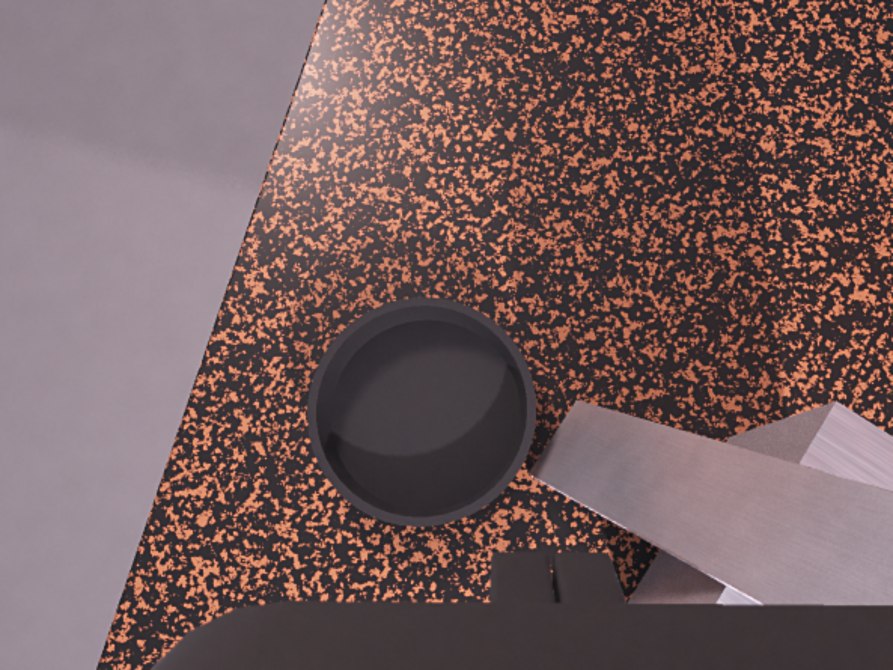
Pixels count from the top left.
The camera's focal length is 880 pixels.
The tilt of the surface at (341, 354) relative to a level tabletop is 79°.
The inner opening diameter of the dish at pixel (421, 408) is 106 mm.
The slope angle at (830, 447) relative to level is 0°.
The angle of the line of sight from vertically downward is 12°.
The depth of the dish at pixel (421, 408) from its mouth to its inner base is 20 mm.
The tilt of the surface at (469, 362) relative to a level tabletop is 0°.
